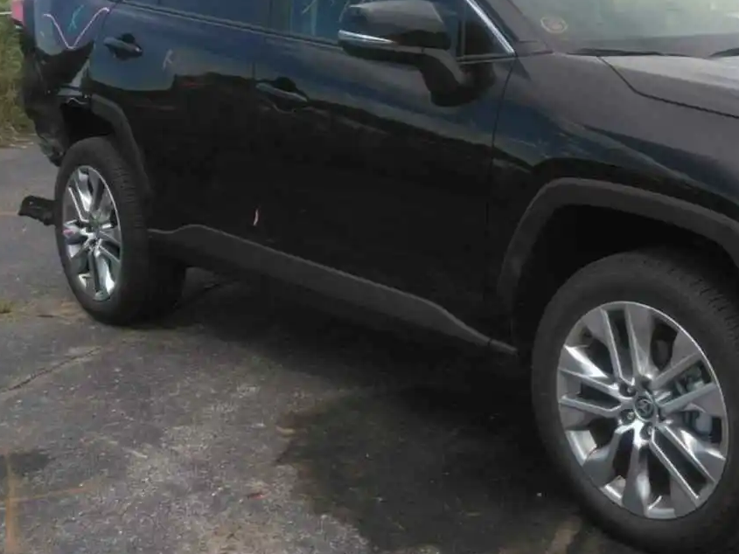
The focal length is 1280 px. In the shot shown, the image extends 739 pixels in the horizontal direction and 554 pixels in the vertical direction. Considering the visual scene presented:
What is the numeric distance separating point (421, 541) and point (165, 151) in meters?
2.03

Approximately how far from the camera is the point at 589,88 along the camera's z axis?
336cm

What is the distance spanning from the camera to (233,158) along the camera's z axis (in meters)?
4.55

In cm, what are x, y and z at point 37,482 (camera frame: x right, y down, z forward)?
(-98, 61, 402)

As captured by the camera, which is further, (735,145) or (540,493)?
(540,493)

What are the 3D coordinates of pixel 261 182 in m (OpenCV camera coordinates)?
(-0.37, -0.33, 4.44)

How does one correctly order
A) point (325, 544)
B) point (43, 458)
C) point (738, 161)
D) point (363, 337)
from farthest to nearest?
point (363, 337) > point (43, 458) > point (325, 544) > point (738, 161)

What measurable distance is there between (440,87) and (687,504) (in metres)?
1.34

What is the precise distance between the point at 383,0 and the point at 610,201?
1.08 metres

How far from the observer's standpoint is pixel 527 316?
365 centimetres

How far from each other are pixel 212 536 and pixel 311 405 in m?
0.97

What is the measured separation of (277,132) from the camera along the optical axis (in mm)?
4317

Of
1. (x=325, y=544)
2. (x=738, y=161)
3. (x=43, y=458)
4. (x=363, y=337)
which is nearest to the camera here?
(x=738, y=161)

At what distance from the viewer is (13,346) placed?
531 cm

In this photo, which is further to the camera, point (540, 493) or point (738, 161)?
point (540, 493)

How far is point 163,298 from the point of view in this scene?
5.37 metres

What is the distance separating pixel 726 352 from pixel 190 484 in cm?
173

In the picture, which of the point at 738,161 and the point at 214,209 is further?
the point at 214,209

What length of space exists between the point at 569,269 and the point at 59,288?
3227mm

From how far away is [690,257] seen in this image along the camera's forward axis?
3.19m

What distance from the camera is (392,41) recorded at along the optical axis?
3.67m

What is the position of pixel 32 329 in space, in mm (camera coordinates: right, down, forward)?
(-1380, 211, 5517)

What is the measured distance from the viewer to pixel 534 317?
3.65 m
